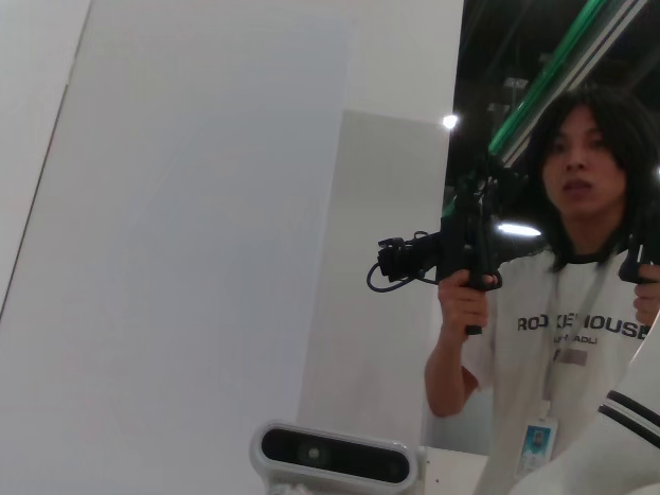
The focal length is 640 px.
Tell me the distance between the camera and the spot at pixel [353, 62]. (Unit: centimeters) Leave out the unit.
210.8

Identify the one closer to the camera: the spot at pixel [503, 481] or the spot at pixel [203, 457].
spot at pixel [203, 457]

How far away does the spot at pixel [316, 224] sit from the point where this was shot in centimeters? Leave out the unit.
92.0

